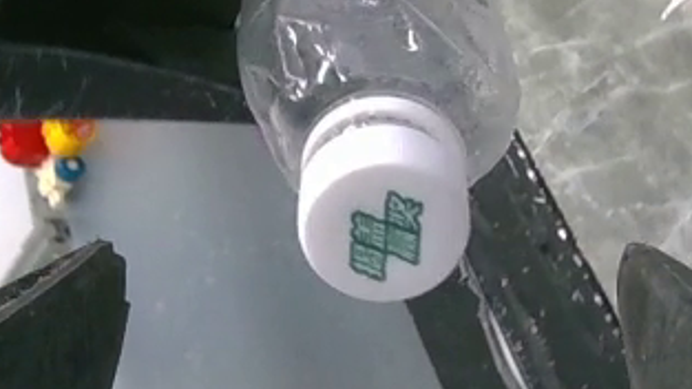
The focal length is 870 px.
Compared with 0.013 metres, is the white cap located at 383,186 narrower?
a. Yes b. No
b
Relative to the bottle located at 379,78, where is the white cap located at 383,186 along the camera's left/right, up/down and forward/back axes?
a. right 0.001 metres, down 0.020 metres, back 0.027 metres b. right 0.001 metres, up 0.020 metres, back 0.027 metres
a
